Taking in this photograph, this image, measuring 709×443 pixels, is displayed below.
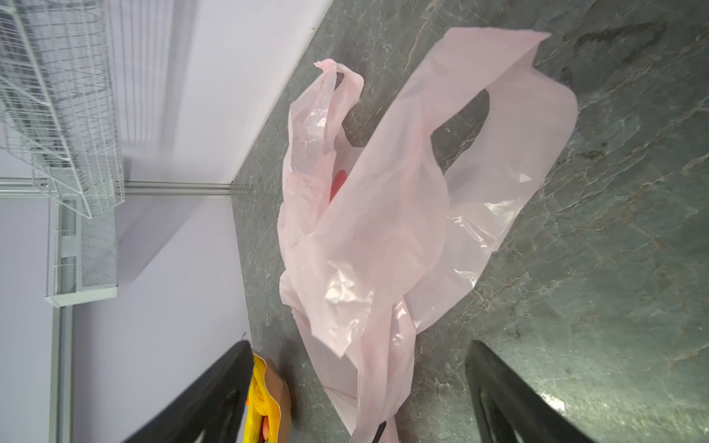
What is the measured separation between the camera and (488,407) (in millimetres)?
80

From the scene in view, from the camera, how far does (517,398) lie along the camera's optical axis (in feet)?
0.213

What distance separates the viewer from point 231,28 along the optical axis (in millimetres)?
416

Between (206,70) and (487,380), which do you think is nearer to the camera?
(487,380)

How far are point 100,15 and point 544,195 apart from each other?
437mm

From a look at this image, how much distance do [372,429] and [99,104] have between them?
0.472 m

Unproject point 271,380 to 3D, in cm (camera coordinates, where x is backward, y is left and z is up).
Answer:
(-49.7, 17.4, -31.1)

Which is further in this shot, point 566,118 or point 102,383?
point 102,383

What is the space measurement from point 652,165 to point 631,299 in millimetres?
81

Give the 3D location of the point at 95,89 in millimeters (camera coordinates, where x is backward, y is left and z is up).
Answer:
(-299, 317, 141)

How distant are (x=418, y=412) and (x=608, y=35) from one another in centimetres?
36.5

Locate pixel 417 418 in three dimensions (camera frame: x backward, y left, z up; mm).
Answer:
(-294, -70, -226)

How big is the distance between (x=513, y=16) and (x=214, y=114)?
0.595 metres

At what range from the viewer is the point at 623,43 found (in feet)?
0.523

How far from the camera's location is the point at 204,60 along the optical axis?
17.96 inches

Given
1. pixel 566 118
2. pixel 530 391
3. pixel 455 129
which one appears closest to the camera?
pixel 530 391

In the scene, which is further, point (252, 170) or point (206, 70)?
point (252, 170)

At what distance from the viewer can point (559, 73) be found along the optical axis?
0.603 ft

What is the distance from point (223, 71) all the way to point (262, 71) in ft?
0.233

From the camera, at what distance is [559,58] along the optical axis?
0.602 ft

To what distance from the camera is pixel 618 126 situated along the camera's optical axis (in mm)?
163

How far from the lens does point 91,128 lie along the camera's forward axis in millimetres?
336

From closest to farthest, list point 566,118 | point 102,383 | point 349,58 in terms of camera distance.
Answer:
point 566,118 < point 349,58 < point 102,383
